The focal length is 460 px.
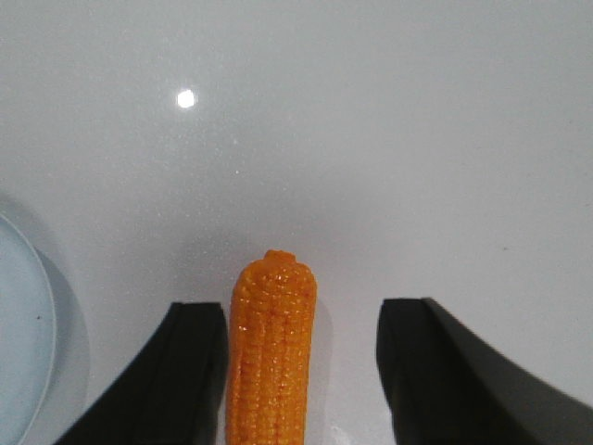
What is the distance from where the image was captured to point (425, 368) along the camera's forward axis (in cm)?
9.0

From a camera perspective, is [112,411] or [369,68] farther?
[369,68]

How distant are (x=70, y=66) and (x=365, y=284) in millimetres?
239

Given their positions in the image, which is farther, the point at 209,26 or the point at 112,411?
the point at 209,26

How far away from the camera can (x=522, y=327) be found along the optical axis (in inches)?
10.70

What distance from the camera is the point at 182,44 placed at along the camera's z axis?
31.1 centimetres

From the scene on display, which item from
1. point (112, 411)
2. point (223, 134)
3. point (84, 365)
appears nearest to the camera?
point (112, 411)

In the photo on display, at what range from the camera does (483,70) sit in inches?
12.14

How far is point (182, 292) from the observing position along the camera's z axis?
10.80 inches

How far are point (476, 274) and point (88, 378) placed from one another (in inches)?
9.28

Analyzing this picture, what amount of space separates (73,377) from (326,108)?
0.223 m

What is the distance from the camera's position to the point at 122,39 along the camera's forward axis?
12.24 inches

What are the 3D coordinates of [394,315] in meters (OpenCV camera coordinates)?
(0.023, 0.024, 0.106)

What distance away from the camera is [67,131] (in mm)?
296

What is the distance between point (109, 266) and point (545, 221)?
26.9cm

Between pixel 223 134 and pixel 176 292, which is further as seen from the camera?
pixel 223 134

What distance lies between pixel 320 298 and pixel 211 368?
18.5 centimetres

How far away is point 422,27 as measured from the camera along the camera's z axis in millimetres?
316

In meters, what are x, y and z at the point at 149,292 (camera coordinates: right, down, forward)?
(-0.086, 0.048, 0.274)

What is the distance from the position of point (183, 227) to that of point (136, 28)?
0.143 meters

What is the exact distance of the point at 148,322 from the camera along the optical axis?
270 millimetres

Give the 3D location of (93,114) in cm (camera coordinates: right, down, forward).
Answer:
(-13.0, -6.3, 29.9)

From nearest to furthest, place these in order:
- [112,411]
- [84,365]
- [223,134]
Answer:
[112,411] < [84,365] < [223,134]
